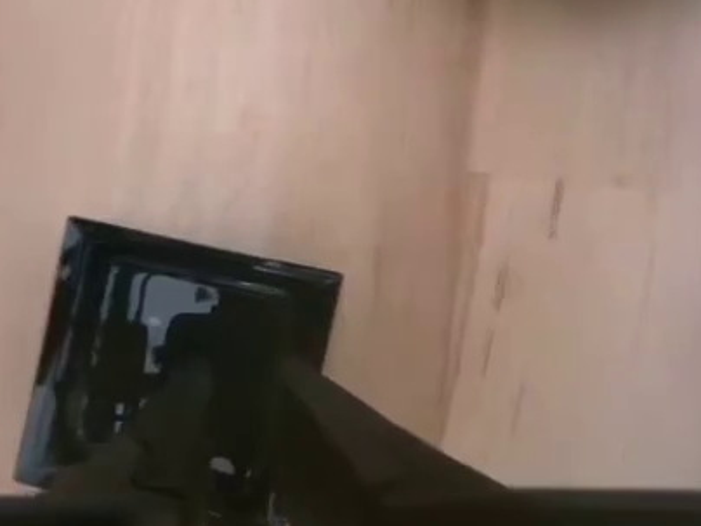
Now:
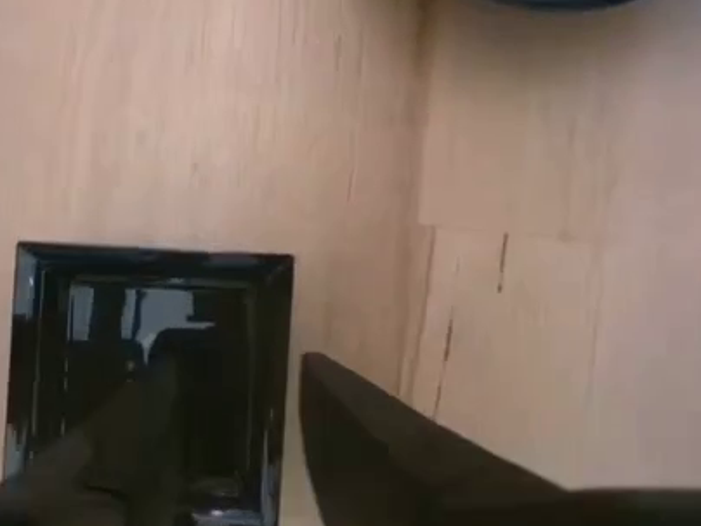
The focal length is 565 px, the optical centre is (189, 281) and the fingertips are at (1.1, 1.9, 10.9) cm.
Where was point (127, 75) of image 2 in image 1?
[174, 21]
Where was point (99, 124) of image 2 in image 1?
[146, 73]
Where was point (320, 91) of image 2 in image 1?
[372, 34]
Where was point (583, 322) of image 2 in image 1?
[638, 271]
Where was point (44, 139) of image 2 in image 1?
[89, 92]
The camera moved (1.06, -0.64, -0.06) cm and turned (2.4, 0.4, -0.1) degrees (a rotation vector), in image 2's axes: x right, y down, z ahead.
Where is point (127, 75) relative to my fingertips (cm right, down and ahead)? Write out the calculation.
In image 1: (174, 21)
Lens distortion: small
Corrected for the turn = (174, 21) rotated by (-2.4, -0.4, 0.1) degrees = (171, 49)
Shift in x = 171 − 127 = 44 px
Pixels from centre = 171 − 189 = -18 px
Depth = (focal length × move right − pixels from centre × move ahead) / shift = (565 × 1.06 − (-18) × (-0.06)) / 44 = (598.9 − 1.08) / 44 = 597.82 / 44 = 13.6 cm
Right of the camera = (x − centre x) × depth / focal length = (127 − 189) × 13.6 / 565 = -1.5 cm
Down from the camera = (y − centre y) × depth / focal length = (75 − 281) × 13.6 / 565 = -5.0 cm
Offset = (right, down, depth) − fingertips = (-1.5, -5.0, 13.6) − (1.1, 1.9, 10.9) = (-2.6, -6.9, 2.7) cm
If I closed now, would that point be between the fingertips? no
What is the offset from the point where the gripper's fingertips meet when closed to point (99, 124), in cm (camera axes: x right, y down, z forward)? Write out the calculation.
In image 1: (146, 73)
Lens distortion: small
Corrected for the turn = (146, 73) rotated by (-2.4, -0.4, 0.1) degrees = (143, 99)
Shift in x = 143 − 99 = 44 px
Pixels from centre = 143 − 189 = -46 px
Depth = (focal length × move right − pixels from centre × move ahead) / shift = (565 × 1.06 − (-46) × (-0.06)) / 44 = (598.9 − 2.76) / 44 = 596.14 / 44 = 13.5 cm
Right of the camera = (x − centre x) × depth / focal length = (99 − 189) × 13.5 / 565 = -2.2 cm
Down from the camera = (y − centre y) × depth / focal length = (124 − 281) × 13.5 / 565 = -3.8 cm
Offset = (right, down, depth) − fingertips = (-2.2, -3.8, 13.5) − (1.1, 1.9, 10.9) = (-3.3, -5.7, 2.6) cm
If I closed now, would that point be between the fingertips? no
